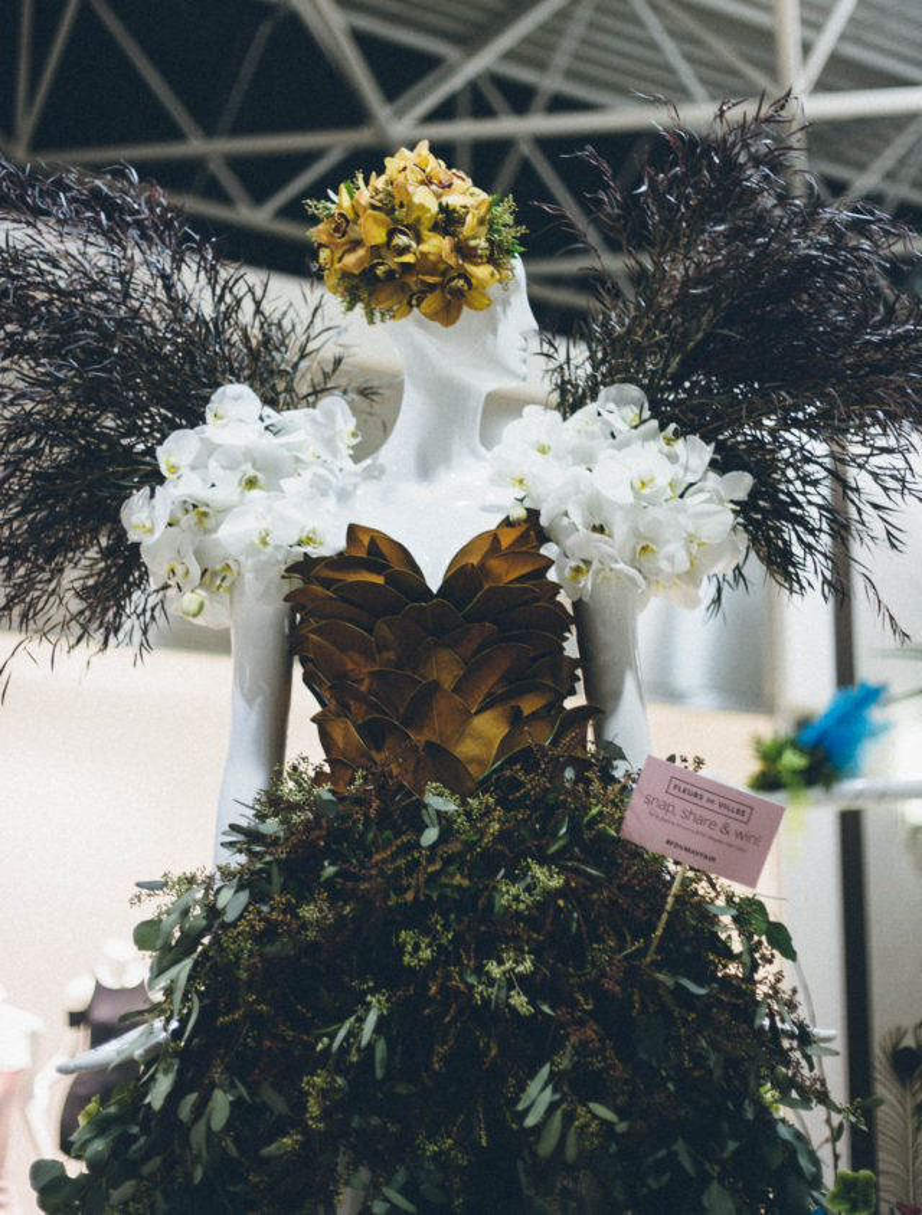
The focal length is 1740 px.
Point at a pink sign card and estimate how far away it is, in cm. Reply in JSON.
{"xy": [702, 822], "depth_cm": 149.8}
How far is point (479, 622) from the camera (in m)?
1.695
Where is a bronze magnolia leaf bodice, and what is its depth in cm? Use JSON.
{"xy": [435, 655], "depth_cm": 166.3}
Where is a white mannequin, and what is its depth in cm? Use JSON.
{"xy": [431, 527], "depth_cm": 184.5}
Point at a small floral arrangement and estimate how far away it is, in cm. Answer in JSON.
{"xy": [623, 497], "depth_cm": 174.4}
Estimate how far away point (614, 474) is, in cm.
175.5
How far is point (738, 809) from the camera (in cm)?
149.3
